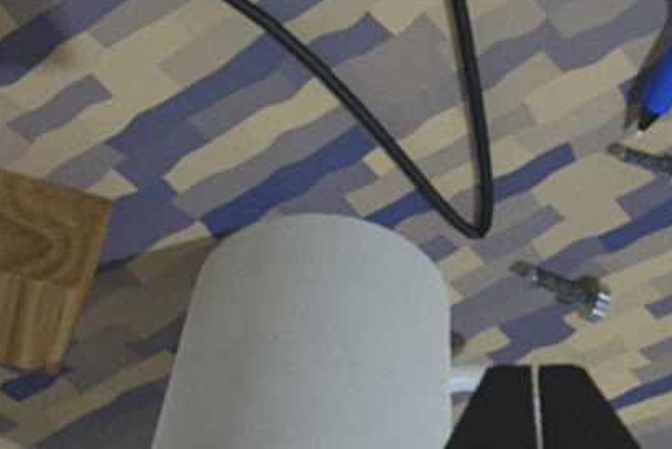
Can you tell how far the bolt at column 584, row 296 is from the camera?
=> 12.9 inches
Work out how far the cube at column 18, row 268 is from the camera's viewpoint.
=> 10.7 inches
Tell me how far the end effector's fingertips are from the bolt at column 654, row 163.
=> 6.8 inches
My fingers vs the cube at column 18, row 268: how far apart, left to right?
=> 5.4 inches to the left
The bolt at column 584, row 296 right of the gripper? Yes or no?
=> Yes
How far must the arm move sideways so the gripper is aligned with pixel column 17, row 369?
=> 7.0 inches to the left
